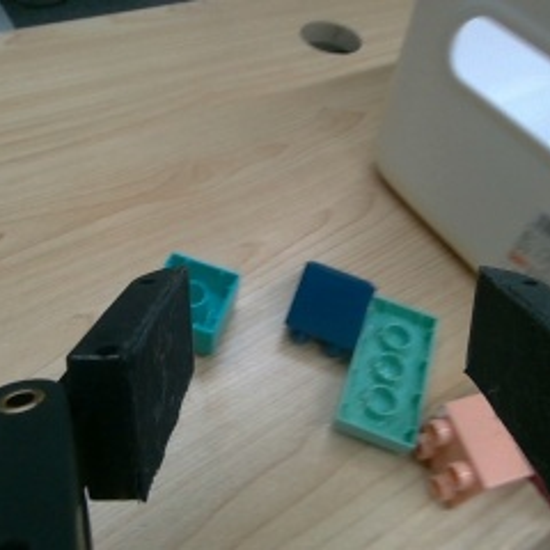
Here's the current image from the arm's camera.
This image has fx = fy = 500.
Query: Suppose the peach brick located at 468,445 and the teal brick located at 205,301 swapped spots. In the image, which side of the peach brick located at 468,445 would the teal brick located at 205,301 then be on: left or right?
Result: right
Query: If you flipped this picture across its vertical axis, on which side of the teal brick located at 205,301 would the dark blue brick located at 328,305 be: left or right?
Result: left
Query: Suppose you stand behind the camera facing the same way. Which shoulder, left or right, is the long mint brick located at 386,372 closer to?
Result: right
